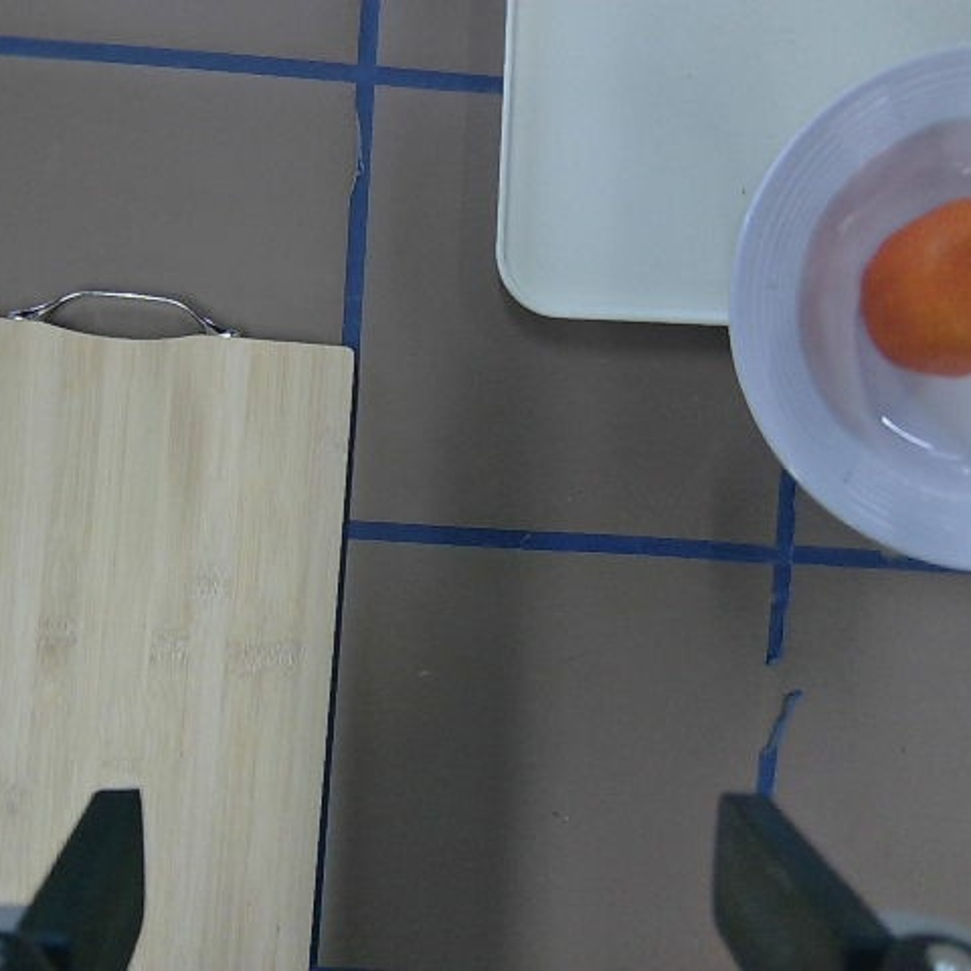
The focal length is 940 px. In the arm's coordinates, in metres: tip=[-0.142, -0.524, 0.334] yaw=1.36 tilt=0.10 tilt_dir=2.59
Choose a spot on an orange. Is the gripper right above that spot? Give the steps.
Orange: at (923, 294)
Going straight down, the gripper lands at: (350, 588)
Offset right in the picture ≈ 0.226 m
Offset up in the picture ≈ 0.131 m
Picture right, in the arm's axes = (cos(yaw), sin(yaw)) = (cos(1.36), sin(1.36)) = (0.209, 0.978)
Picture up, in the arm's axes = (-sin(yaw), cos(yaw)) = (-0.978, 0.209)
Move = offset right * picture right + offset up * picture up = 0.226 * (0.209, 0.978) + 0.131 * (-0.978, 0.209) = (-0.081, 0.248) m
New position = tip + move = (-0.142, -0.524) + (-0.081, 0.248) = (-0.223, -0.276) m
Length of the move = sqrt((-0.081)^2 + 0.248^2) = 0.261 m
Lined up (within 0.02 m)? 0.261 >= 0.02, so no
